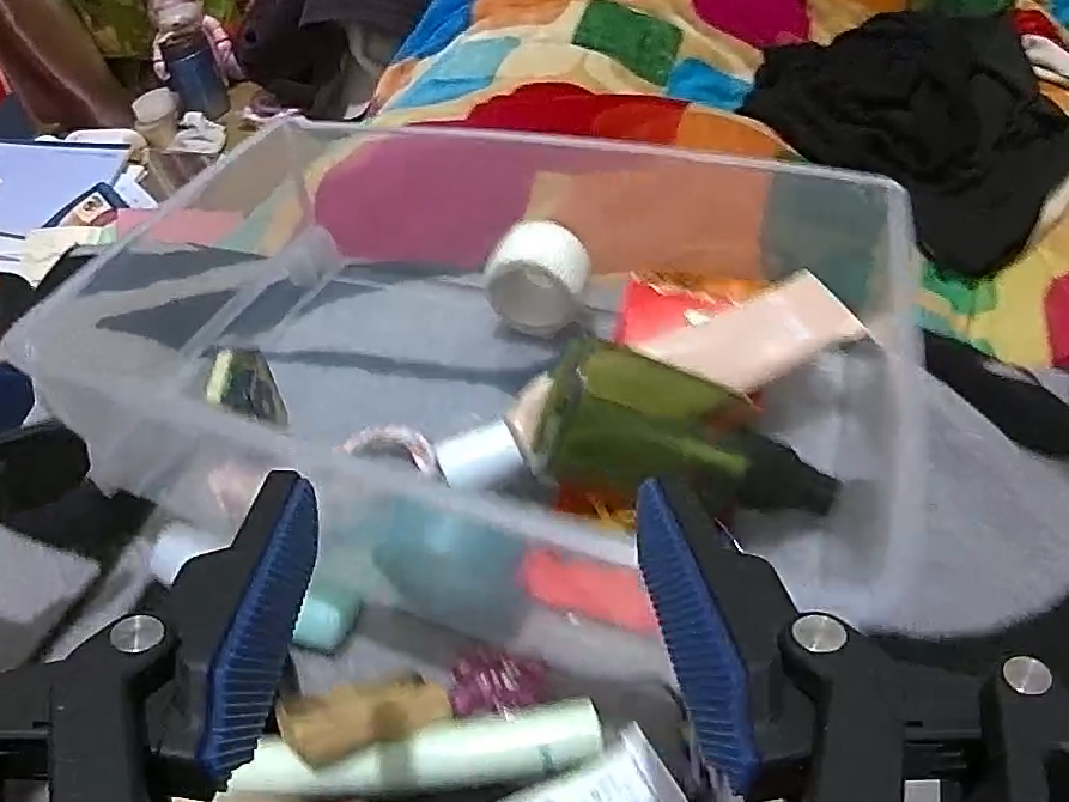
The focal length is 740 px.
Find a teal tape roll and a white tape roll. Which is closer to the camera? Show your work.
Teal tape roll: pixel (444, 551), depth ≈ 16.2 cm
White tape roll: pixel (540, 269), depth ≈ 26.8 cm
Compare the depths: 16.2 < 26.8
Answer: teal tape roll
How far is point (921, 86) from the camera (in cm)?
52.9
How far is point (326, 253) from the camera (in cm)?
34.2
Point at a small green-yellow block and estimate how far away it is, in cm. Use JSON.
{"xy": [247, 389], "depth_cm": 24.2}
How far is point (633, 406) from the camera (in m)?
0.190
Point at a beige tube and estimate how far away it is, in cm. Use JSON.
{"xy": [773, 323], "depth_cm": 22.7}
